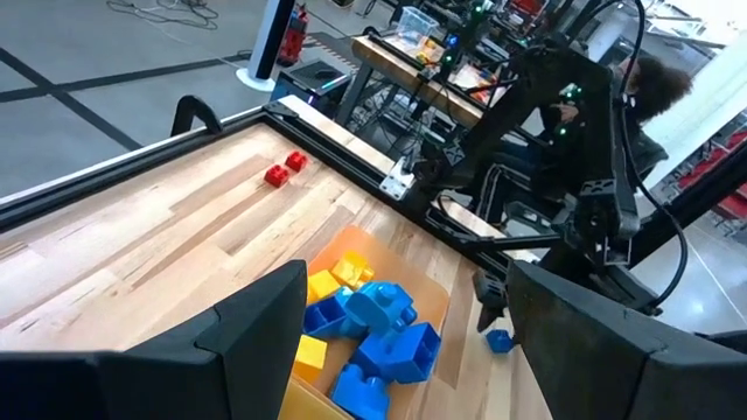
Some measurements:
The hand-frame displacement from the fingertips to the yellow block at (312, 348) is 8 cm to the left, 21 cm down and 22 cm forward.
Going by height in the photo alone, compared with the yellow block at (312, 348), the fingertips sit higher.
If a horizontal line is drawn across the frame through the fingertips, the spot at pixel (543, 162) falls above it.
